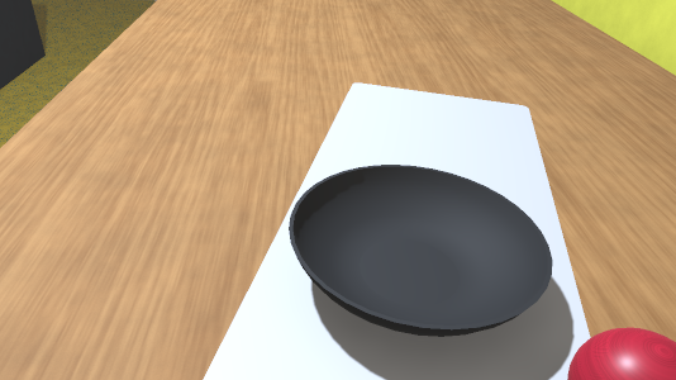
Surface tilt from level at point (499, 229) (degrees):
48°
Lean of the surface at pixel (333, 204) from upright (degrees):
41°
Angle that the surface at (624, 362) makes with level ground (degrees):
36°
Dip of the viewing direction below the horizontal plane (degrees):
33°
